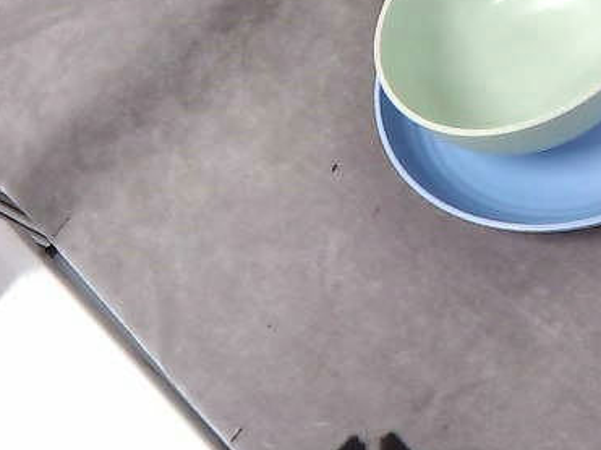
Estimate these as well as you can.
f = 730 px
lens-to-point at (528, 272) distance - 0.34 metres
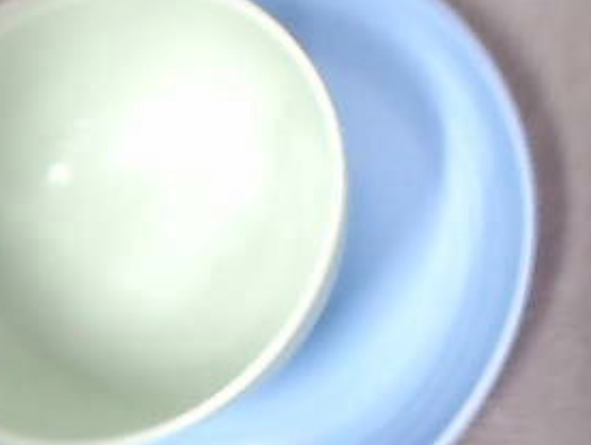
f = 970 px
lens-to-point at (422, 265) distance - 0.31 metres
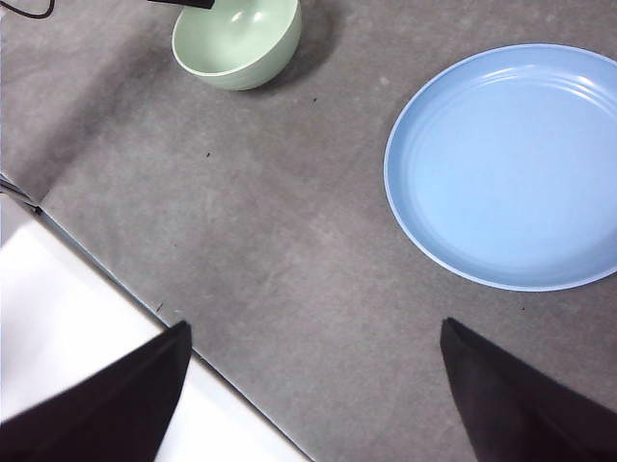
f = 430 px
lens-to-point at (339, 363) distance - 0.34 metres
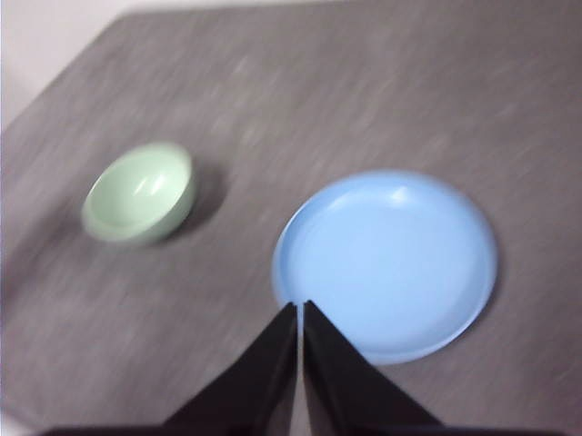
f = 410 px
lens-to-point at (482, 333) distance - 0.35 metres
